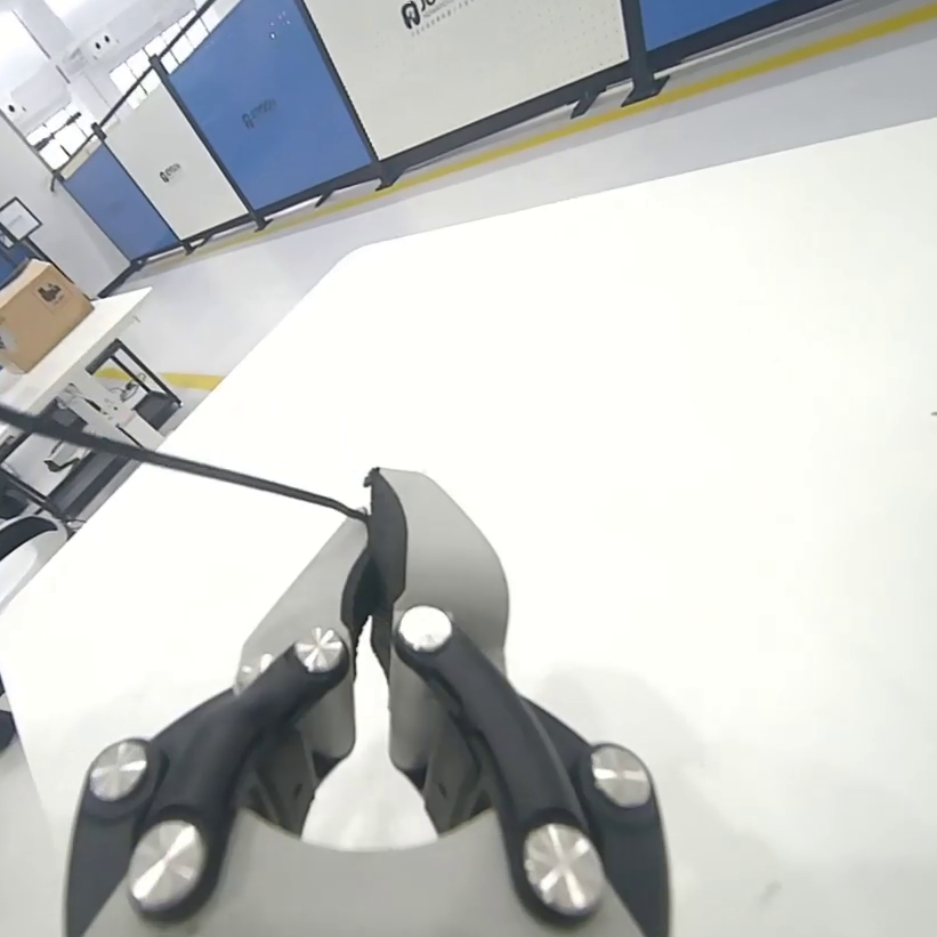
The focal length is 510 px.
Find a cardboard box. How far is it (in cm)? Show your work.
Location: (24, 312)
Endpoints: (2, 339), (67, 278)
Size in pixels = sqrt((67 - 2)^2 + (339 - 278)^2) = 89 px
True size: about 27.7 cm
Depth = focal length * true size / size in pixels = 510 * 27.7 / 89 = 158.7 cm
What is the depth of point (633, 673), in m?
0.189
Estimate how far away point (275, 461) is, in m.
0.402
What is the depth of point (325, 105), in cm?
258.6
